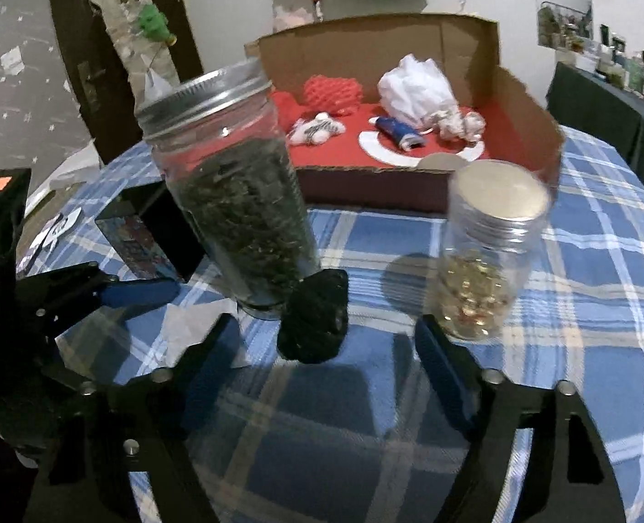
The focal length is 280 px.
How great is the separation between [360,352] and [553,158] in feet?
0.513

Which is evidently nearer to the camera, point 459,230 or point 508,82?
point 459,230

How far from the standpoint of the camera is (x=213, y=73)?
0.070 metres

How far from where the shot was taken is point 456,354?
0.082 metres

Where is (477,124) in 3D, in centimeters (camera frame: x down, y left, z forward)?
(-12.9, -15.0, 21.7)

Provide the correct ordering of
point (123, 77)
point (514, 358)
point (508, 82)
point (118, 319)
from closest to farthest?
point (514, 358) < point (118, 319) < point (508, 82) < point (123, 77)

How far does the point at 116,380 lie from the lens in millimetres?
140

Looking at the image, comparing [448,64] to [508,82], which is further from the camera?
[448,64]

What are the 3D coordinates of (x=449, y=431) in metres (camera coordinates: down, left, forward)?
(0.076, -0.055, 0.098)

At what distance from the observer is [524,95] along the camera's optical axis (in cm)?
16.3

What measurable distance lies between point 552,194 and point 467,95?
262mm

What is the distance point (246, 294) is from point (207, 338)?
49 mm

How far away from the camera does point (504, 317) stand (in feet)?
0.372

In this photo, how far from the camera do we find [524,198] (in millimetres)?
77

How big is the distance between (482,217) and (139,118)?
0.124 metres

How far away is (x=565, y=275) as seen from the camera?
0.422 feet

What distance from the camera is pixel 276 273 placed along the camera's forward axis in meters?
0.134
